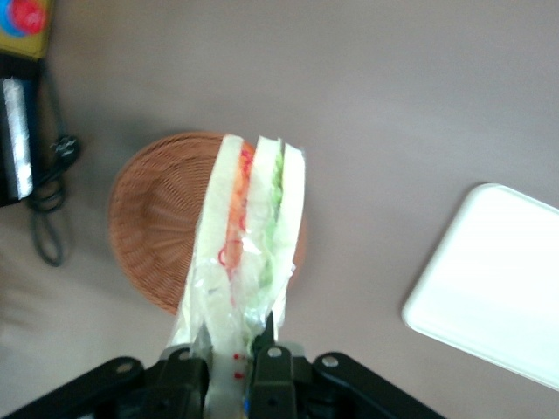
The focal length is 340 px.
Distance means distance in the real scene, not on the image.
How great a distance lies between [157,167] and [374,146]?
326 mm

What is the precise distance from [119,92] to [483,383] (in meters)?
0.773

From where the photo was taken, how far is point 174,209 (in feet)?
1.779

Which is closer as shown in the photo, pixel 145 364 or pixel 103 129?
pixel 103 129

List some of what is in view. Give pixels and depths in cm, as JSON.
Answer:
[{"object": "sandwich", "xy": [248, 253], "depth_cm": 13.8}, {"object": "tray", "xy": [488, 288], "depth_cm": 54.5}, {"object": "basket", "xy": [157, 227], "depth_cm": 55.0}]

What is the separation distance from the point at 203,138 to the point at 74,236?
305 mm

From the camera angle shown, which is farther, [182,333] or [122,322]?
[122,322]

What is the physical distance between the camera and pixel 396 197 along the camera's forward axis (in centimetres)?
52.2

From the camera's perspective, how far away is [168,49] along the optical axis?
0.493 meters

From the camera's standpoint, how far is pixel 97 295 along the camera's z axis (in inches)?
23.66

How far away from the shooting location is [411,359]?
58.8cm

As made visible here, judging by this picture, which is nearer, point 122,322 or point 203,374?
point 203,374

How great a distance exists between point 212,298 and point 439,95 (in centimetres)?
47.8

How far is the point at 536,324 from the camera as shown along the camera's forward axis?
553 mm

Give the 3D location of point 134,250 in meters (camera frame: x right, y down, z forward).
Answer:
(-0.235, 0.057, 0.539)

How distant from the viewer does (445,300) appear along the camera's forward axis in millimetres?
555

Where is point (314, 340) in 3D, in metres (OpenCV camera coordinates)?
(0.056, 0.222, 0.593)

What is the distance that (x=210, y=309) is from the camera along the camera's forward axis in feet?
0.421
